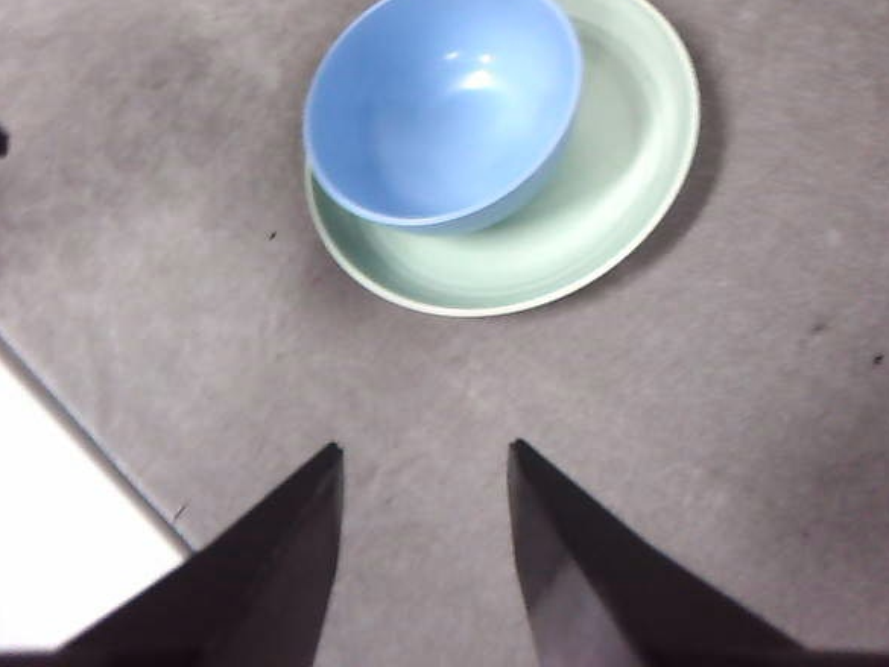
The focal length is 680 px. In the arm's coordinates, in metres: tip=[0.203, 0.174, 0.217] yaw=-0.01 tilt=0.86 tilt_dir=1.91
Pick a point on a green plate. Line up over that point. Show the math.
Green plate: at (616, 166)
Where the gripper would land: (586, 549)
Error right in the picture ~ 0.031 m
Error up in the picture ~ 0.175 m
Picture right, in the arm's axes = (cos(yaw), sin(yaw)) = (cos(-0.01), sin(-0.01)) = (1.000, -0.010)
Picture up, in the arm's axes = (-sin(yaw), cos(yaw)) = (0.010, 1.000)
Move = error right * picture right + error up * picture up = 0.031 * (1.000, -0.010) + 0.175 * (0.010, 1.000) = (0.033, 0.175) m
New position = tip + move = (0.203, 0.174) + (0.033, 0.175) = (0.236, 0.349) m
Distance to move = sqrt(0.033**2 + 0.175**2) = 0.178 m
Lined up already (within 0.02 m)? 0.178 >= 0.02, so no
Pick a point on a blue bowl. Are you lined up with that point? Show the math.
Blue bowl: at (444, 97)
Where the gripper would land: (586, 549)
Error right in the picture ~ -0.054 m
Error up in the picture ~ 0.233 m
Picture right, in the arm's axes = (cos(yaw), sin(yaw)) = (cos(-0.01), sin(-0.01)) = (1.000, -0.010)
Picture up, in the arm's axes = (-sin(yaw), cos(yaw)) = (0.010, 1.000)
Move = error right * picture right + error up * picture up = -0.054 * (1.000, -0.010) + 0.233 * (0.010, 1.000) = (-0.052, 0.234) m
New position = tip + move = (0.203, 0.174) + (-0.052, 0.234) = (0.151, 0.408) m
Distance to move = sqrt((-0.052)**2 + 0.234**2) = 0.240 m
Lined up (within 0.02 m)? 0.240 >= 0.02, so no
